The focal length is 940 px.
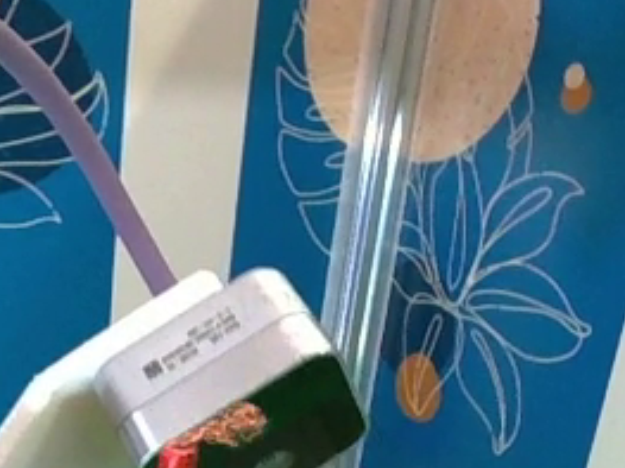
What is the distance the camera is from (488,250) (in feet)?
2.498

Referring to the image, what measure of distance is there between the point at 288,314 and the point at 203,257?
2.111 feet

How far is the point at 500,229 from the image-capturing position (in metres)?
0.749

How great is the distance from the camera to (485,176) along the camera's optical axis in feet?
2.504

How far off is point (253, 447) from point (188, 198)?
625 mm

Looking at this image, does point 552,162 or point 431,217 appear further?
point 431,217

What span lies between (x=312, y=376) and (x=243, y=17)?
63.9 centimetres

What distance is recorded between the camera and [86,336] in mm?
769

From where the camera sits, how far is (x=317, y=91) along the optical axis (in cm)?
82.4

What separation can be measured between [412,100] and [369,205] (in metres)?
0.095

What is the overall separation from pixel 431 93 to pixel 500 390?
0.830 feet

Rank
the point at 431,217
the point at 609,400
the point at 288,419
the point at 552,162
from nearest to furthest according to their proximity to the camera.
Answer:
the point at 288,419 → the point at 609,400 → the point at 552,162 → the point at 431,217

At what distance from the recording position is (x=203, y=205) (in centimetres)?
79.6

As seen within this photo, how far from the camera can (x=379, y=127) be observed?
2.765 feet

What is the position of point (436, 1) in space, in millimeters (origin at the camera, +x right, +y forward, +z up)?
(97, 817, 189)

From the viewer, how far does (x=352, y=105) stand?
84.4 cm

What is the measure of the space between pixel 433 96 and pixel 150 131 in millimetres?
237

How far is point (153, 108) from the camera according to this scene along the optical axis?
29.70 inches

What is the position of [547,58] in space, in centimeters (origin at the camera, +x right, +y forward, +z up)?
(16.2, 71.5, 12.2)

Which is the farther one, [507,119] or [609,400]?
[507,119]

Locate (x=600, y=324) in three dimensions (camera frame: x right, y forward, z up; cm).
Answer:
(19.0, 66.7, -6.3)

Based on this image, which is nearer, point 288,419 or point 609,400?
point 288,419

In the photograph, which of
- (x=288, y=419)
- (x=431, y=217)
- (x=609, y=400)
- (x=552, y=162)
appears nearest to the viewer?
(x=288, y=419)
